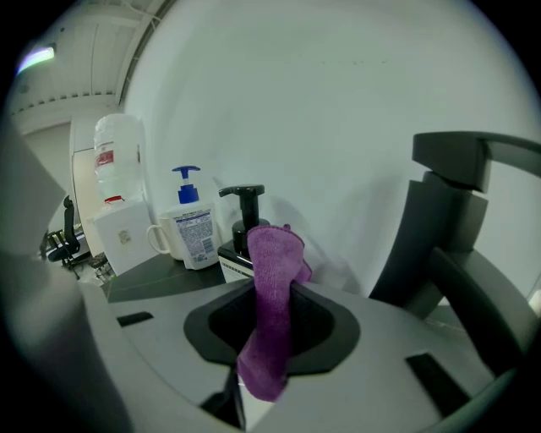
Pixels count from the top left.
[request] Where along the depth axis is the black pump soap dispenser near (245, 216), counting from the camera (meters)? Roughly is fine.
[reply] Its depth is about 0.14 meters.
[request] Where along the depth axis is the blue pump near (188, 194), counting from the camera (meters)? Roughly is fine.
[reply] Its depth is about 0.17 meters.
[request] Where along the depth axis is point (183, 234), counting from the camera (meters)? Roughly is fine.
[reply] Its depth is about 0.17 meters.
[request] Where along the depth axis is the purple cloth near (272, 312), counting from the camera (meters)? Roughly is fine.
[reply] Its depth is about 0.08 meters.
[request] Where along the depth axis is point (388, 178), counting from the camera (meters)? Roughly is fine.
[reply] Its depth is about 0.09 meters.
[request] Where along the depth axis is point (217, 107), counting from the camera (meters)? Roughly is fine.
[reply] Its depth is about 0.16 meters.
